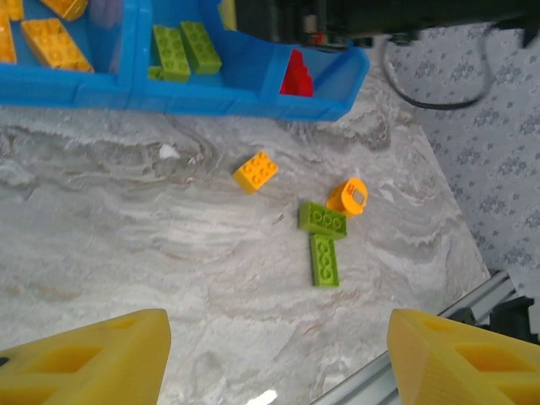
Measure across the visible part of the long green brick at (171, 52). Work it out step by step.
True size ≈ 3.5 cm
Endpoints: (155, 57), (184, 49)
Size in the image = sqrt((184 - 155)^2 + (57 - 49)^2) = 30 px
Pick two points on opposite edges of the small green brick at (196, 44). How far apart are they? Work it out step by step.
True size ≈ 6.8 cm
Endpoints: (186, 22), (211, 74)
Size in the image = sqrt((211 - 186)^2 + (74 - 22)^2) = 58 px
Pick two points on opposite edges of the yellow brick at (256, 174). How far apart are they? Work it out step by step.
True size ≈ 3.2 cm
Endpoints: (246, 162), (264, 183)
Size in the image = sqrt((264 - 246)^2 + (183 - 162)^2) = 28 px
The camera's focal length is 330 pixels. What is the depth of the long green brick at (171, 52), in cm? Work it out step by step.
Depth = focal length * true size / size in the image = 330 * 3.5 / 30 = 38.5 cm
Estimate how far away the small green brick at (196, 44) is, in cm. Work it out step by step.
Depth = focal length * true size / size in the image = 330 * 6.8 / 58 = 38.7 cm
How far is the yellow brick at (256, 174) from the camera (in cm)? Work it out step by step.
Depth = focal length * true size / size in the image = 330 * 3.2 / 28 = 37.7 cm
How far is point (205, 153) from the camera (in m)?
0.379
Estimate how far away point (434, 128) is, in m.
0.780
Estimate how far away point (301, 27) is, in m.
0.211
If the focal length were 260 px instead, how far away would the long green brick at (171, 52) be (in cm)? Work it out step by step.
Depth = focal length * true size / size in the image = 260 * 3.5 / 30 = 30.3 cm
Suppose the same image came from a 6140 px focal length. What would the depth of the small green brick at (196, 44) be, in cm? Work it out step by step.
Depth = focal length * true size / size in the image = 6140 * 6.8 / 58 = 719.9 cm
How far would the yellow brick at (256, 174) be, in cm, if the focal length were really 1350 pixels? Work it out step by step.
Depth = focal length * true size / size in the image = 1350 * 3.2 / 28 = 154.3 cm
